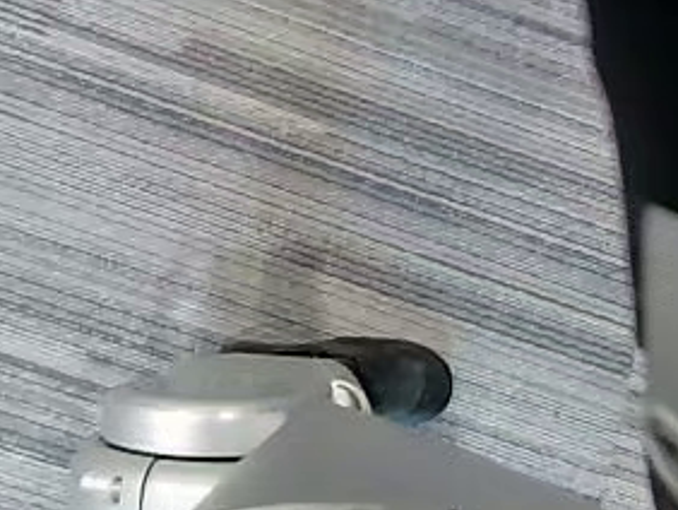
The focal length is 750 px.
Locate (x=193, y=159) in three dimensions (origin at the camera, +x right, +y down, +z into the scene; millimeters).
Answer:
(-126, -82, 639)

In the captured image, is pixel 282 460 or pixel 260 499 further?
pixel 282 460

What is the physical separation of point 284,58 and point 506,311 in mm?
291

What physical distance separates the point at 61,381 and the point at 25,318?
0.197ft

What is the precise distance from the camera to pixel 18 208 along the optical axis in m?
0.62

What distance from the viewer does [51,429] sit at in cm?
59.2

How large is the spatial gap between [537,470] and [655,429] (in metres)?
0.55

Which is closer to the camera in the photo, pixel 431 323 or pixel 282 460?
pixel 282 460

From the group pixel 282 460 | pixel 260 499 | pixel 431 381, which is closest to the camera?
pixel 260 499

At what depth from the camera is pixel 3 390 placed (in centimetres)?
59.6

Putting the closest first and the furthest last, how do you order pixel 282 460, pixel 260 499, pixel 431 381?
pixel 260 499 < pixel 282 460 < pixel 431 381

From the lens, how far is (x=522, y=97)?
2.206 ft

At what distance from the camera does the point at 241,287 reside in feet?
2.03

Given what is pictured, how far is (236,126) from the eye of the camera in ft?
2.12

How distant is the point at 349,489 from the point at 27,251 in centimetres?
52.9

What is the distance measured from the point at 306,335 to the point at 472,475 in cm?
44.2

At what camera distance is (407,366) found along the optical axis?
0.56 meters

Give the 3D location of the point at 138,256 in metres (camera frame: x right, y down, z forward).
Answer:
(-0.169, 0.001, 0.621)

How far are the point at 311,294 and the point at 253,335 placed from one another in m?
0.06

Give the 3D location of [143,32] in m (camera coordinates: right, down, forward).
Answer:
(-0.175, -0.198, 0.658)

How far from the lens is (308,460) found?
188 millimetres

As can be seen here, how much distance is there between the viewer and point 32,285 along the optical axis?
61.2 cm
